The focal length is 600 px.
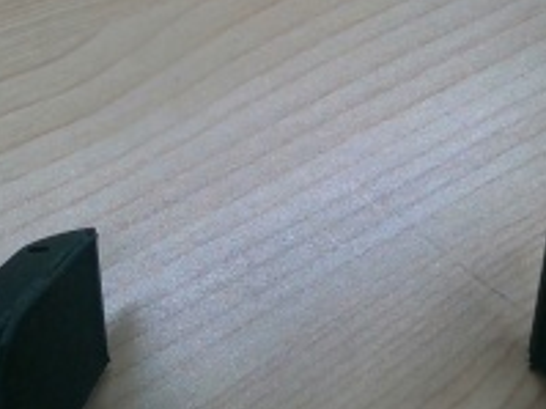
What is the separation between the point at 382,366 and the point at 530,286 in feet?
0.106

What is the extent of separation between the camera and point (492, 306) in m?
0.107

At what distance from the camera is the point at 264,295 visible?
0.107m

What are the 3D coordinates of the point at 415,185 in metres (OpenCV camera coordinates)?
(0.028, -0.004, 0.120)

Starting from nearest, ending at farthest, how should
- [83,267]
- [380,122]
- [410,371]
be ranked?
1. [83,267]
2. [410,371]
3. [380,122]

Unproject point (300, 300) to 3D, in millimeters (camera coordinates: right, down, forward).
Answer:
(5, 17, 107)

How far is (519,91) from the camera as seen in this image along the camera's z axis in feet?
0.437

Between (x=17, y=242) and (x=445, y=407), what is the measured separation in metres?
0.083

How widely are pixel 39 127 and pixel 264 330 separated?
0.065m

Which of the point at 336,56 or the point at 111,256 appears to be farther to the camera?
the point at 336,56

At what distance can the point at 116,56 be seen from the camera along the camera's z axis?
136mm

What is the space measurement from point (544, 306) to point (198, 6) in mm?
103

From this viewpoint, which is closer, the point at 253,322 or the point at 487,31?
the point at 253,322

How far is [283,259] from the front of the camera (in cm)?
11.1

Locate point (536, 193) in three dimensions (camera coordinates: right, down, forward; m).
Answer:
(0.052, -0.002, 0.120)

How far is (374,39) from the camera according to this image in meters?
0.141

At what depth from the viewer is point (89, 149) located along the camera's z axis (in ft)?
0.403

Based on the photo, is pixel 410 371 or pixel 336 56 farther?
pixel 336 56

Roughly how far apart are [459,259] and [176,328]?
5.4cm

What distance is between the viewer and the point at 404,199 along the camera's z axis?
118mm

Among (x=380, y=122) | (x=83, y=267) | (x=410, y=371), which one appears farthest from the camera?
(x=380, y=122)

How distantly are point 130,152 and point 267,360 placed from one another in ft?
0.170

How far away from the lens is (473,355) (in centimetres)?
10.2
